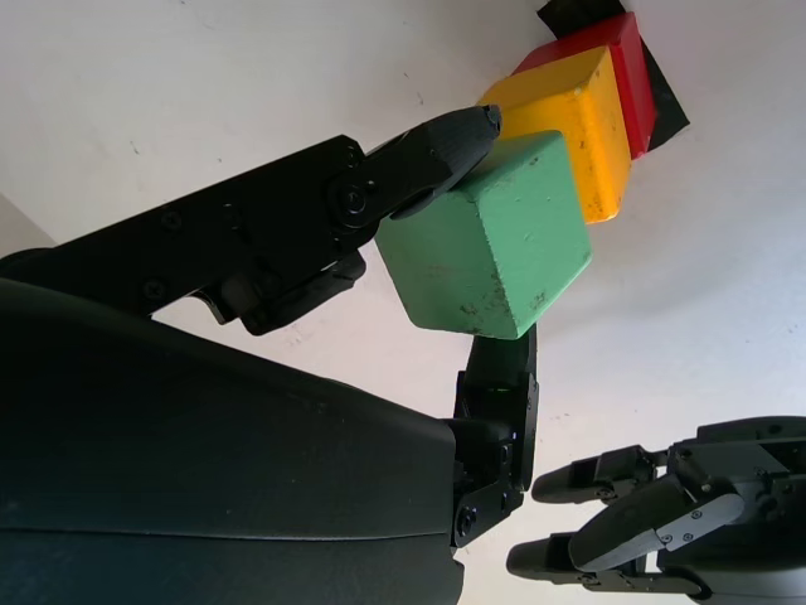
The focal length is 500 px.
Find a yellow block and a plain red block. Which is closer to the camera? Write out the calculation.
Yellow block: pixel (567, 95), depth ≈ 16.1 cm
Plain red block: pixel (617, 32), depth ≈ 19.7 cm
Depths: 16.1 < 19.7
Closer: yellow block
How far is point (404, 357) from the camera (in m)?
0.44
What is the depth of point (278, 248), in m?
0.09
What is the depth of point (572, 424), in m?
0.41
